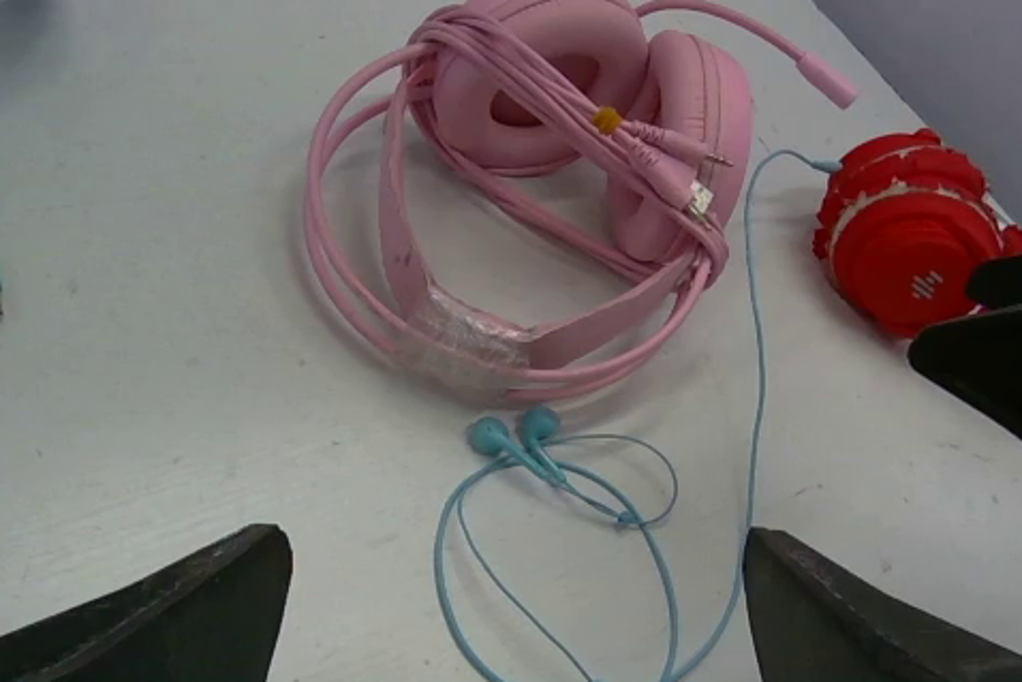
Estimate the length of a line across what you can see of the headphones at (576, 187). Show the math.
Real span ≈ 17.1 cm
Edge pixels: (399, 52), (707, 287)
Span in pixels = √((707 - 399)² + (287 - 52)²) = 387 px
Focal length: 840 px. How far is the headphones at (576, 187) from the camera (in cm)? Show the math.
Distance = focal length × real span / span in pixels = 840 × 17.1 / 387 = 37.1 cm
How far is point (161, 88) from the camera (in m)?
0.39
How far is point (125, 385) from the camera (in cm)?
30.6
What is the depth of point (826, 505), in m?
0.40
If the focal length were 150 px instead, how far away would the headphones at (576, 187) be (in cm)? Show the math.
Distance = focal length × real span / span in pixels = 150 × 17.1 / 387 = 6.6 cm
